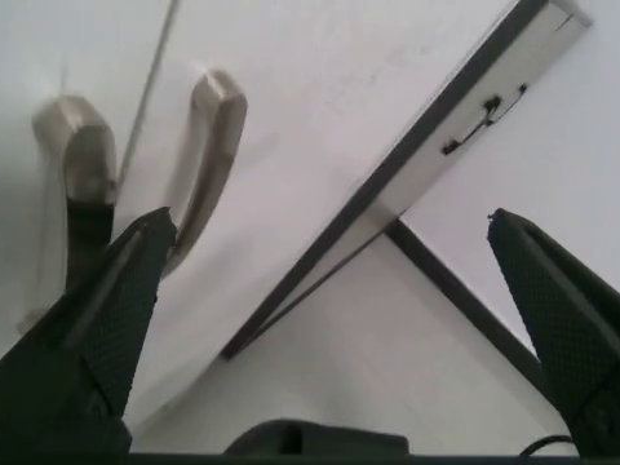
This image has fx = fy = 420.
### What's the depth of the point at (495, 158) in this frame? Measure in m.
1.15 meters

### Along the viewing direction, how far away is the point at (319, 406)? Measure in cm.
90 centimeters

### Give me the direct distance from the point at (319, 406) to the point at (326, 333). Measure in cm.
18 centimeters

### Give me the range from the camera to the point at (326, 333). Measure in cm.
103 centimeters

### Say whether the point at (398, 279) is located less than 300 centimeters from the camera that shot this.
Yes

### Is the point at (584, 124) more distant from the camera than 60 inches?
No

